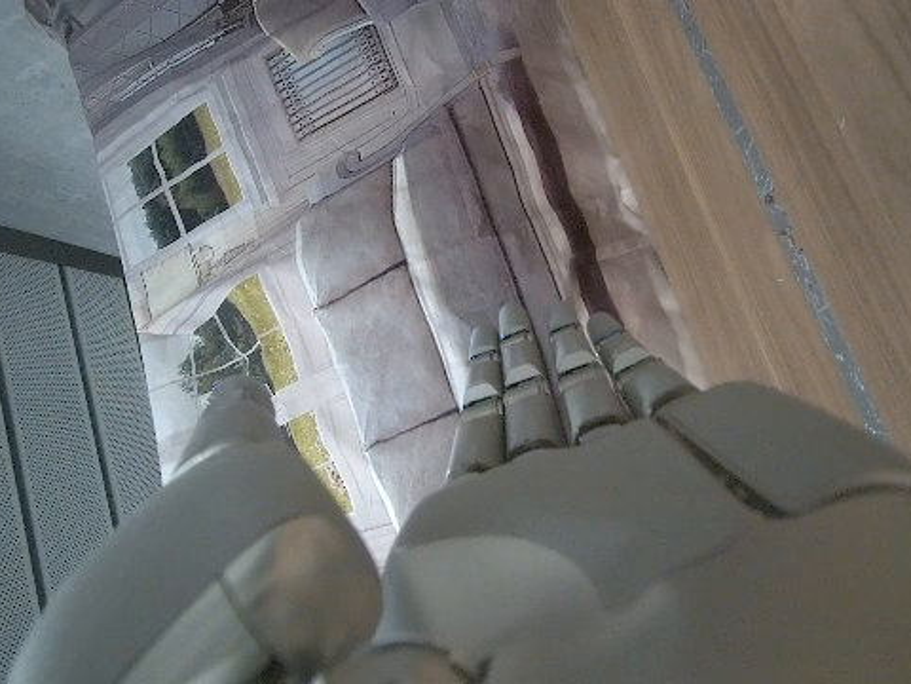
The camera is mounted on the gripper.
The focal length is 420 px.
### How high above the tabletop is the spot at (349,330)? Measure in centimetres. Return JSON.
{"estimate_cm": 40.8}

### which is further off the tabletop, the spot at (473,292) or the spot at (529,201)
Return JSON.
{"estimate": "spot at (473,292)"}

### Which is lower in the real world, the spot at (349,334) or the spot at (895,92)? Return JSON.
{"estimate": "spot at (895,92)"}

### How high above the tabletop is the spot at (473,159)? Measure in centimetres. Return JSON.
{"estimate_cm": 18.0}

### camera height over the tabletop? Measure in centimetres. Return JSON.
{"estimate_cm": 16.5}

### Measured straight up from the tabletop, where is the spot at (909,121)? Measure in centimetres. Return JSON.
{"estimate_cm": 0.0}

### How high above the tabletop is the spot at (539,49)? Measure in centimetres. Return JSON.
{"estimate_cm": 4.7}

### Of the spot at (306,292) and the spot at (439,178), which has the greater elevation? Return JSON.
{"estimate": "spot at (306,292)"}

